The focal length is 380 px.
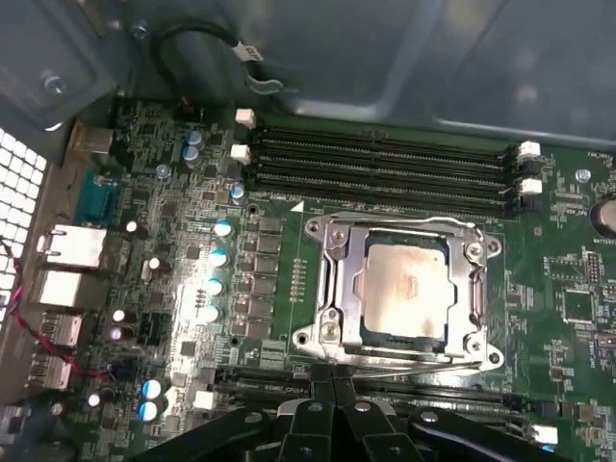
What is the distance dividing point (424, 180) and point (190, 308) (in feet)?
0.448

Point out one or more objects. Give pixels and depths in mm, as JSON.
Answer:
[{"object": "cpu cover", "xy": [346, 251], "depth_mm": 191}]

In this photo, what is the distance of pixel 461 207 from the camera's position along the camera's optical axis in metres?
0.200

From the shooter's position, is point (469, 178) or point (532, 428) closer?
point (532, 428)

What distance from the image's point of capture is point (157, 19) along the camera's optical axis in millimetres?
155

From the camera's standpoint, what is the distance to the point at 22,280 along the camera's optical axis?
15.2 centimetres

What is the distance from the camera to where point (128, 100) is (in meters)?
0.210

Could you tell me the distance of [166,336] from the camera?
0.182 metres

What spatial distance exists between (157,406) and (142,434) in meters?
0.016

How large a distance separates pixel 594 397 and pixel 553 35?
0.166 meters

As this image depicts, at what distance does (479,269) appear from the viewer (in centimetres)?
19.0

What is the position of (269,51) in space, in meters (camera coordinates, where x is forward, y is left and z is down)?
(0.171, 0.016, -0.083)

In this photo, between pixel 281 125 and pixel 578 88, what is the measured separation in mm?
142

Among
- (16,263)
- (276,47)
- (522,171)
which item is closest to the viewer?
(16,263)

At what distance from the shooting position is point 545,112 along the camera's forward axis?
0.620ft

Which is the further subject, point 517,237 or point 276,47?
point 517,237

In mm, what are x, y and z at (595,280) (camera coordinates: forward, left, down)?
(197, -151, 24)

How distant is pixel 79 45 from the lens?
13.4 centimetres
